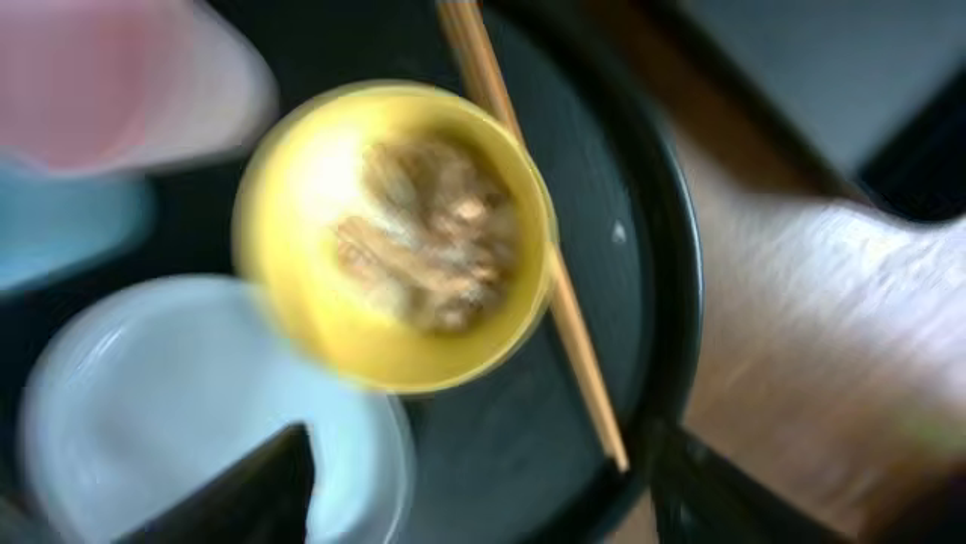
To get my fingers lined up with the yellow bowl located at 304,227, which way and how far do I move sideways? Answer in meters. Number only. Use signs: + is right. Answer: -0.08
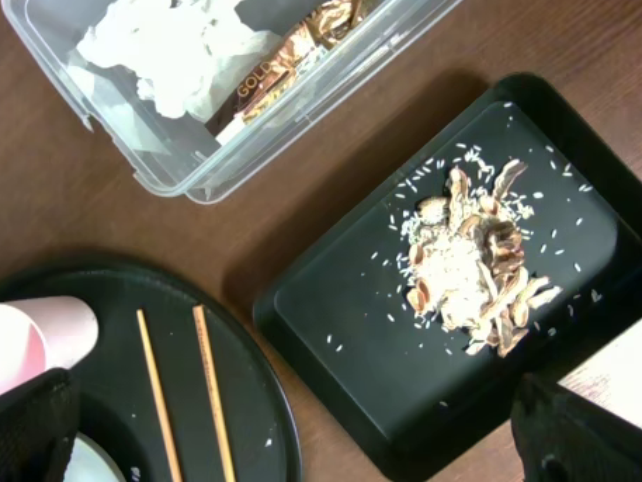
To get my fingers lined up with the white napkins located at 177,40, which way and how far do I move sideways? Answer in meters. Number only. Count right as positive. Answer: -0.09
